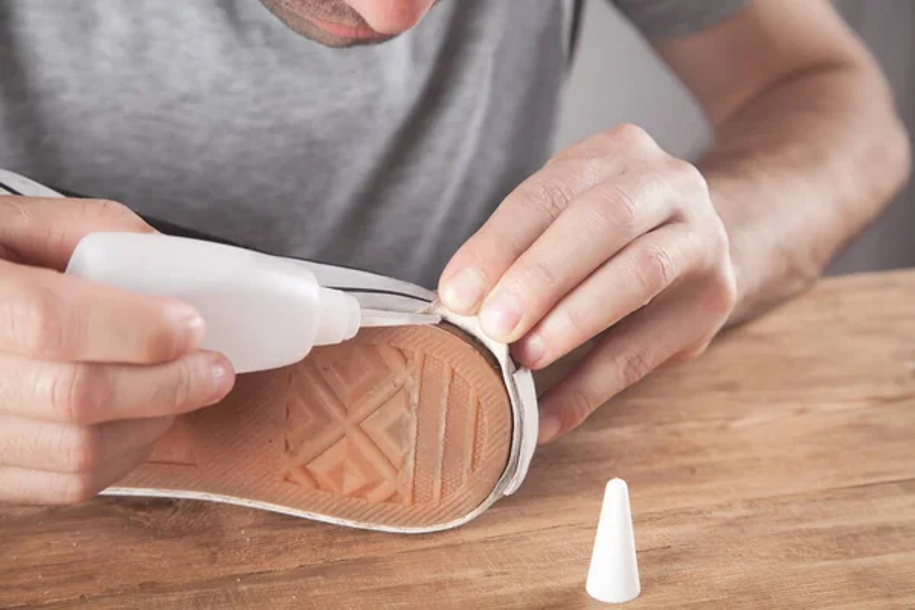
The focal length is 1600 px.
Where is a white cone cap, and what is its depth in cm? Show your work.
Location: (615, 551)
Edges: (612, 603), (616, 479)
Span in the image = √((616 - 612)² + (603 - 479)²) = 124 px
Physical span ≈ 4.3 cm
Distance = focal length · physical span / span in the image = 1600 · 4.3 / 124 = 55.5 cm
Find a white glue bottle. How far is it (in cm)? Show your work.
Location: (227, 295)
Edges: (78, 246), (353, 334)
Span in the image = √((353 - 78)² + (334 - 246)²) = 289 px
Physical span ≈ 9.7 cm
Distance = focal length · physical span / span in the image = 1600 · 9.7 / 289 = 53.7 cm
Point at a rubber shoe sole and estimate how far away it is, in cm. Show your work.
Location: (349, 435)
Edges: (112, 490), (511, 414)
Span in the image = √((511 - 112)² + (490 - 414)²) = 406 px
Physical span ≈ 15.2 cm
Distance = focal length · physical span / span in the image = 1600 · 15.2 / 406 = 59.9 cm
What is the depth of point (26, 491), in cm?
55.3
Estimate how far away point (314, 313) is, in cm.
55.0
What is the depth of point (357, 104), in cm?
78.6
